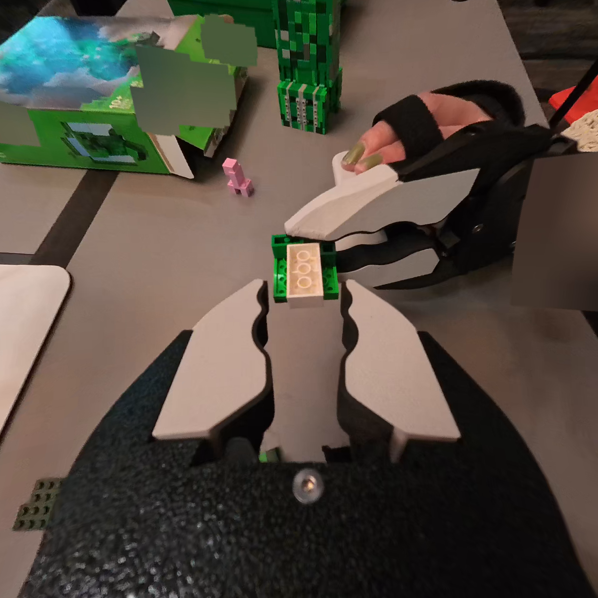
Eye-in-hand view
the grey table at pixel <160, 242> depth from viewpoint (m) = 0.307
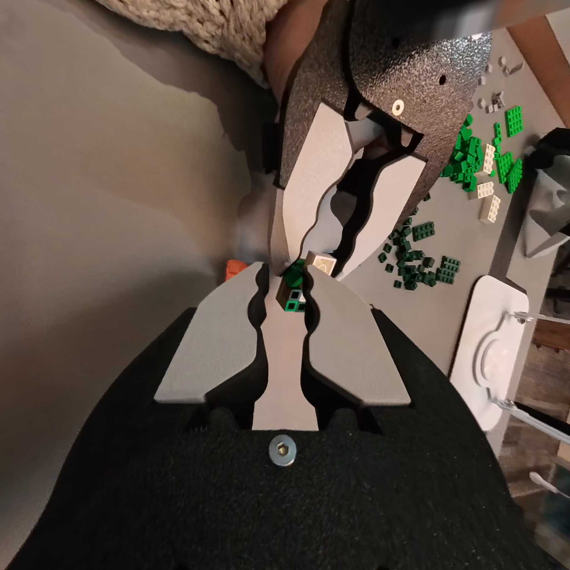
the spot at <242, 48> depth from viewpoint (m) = 0.145
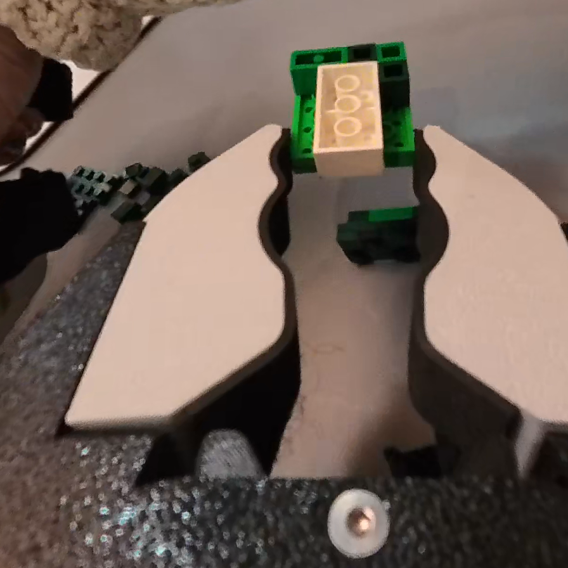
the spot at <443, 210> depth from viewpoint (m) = 0.093
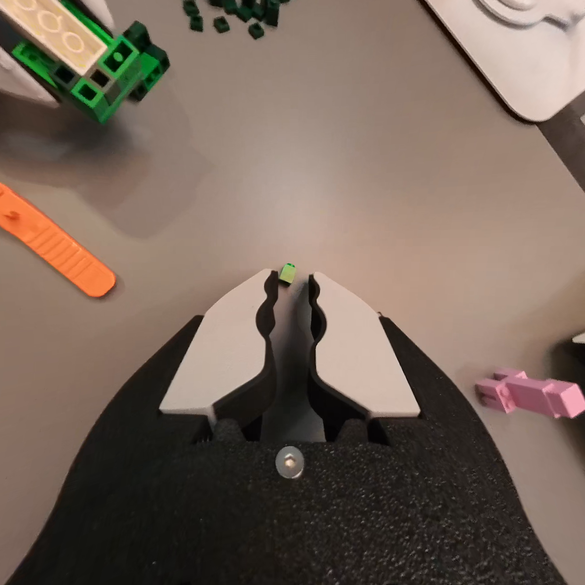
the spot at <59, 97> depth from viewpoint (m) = 0.108
